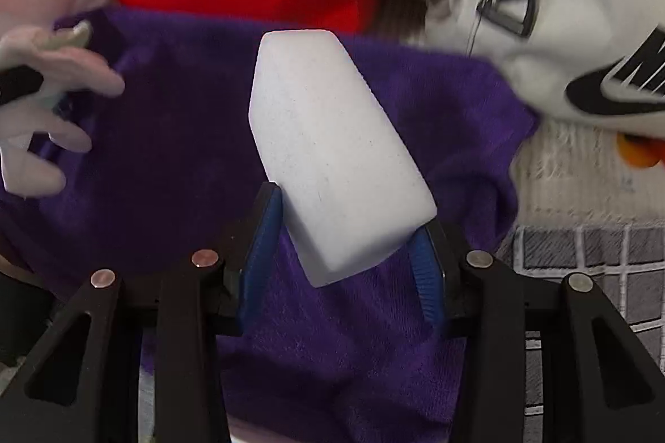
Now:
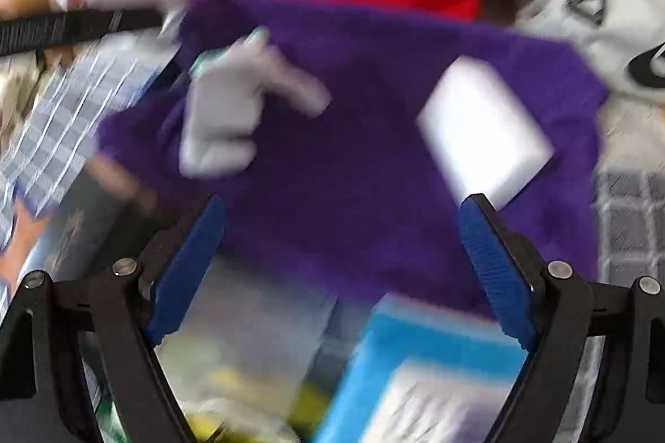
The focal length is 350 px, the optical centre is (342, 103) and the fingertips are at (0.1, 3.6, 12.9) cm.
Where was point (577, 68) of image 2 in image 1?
[495, 91]
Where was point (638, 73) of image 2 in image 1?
[582, 98]
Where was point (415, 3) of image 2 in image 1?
[281, 13]
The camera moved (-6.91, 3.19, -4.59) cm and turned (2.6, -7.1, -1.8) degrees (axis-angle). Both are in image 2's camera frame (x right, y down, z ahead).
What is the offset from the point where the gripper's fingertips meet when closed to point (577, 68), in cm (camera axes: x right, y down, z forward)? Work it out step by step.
In image 1: (495, 91)
Lens distortion: too large to triangulate
Depth by eye: about 21.0 cm
Right of the camera: about 16.9 cm
Down from the camera: about -2.5 cm
From the fingertips = (right, down, depth) - fingertips = (16.9, -2.5, 21.0) - (0.1, 3.6, 12.9) = (16.8, -6.1, 8.1) cm
Between the fingers? no
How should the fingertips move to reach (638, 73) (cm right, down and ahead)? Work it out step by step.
In image 1: (582, 98)
Lens distortion: too large to triangulate
Depth by eye: about 20.2 cm
Right of the camera: about 23.4 cm
Down from the camera: about -2.4 cm
From the fingertips = (right, down, depth) - fingertips = (23.4, -2.4, 20.2) - (0.1, 3.6, 12.9) = (23.3, -6.0, 7.3) cm
Between the fingers? no
